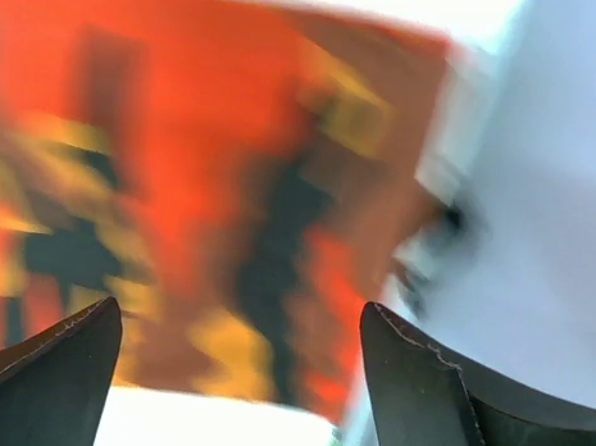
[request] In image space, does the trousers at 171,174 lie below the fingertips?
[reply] No.
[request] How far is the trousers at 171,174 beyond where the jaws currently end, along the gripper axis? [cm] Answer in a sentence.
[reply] The forward distance from the fingertips along the gripper's pointing direction to the trousers at 171,174 is 8.2cm.
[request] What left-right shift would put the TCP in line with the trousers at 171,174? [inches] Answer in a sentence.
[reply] For the fingers to line up with the trousers at 171,174, the hand should shift 1.3in to the left.
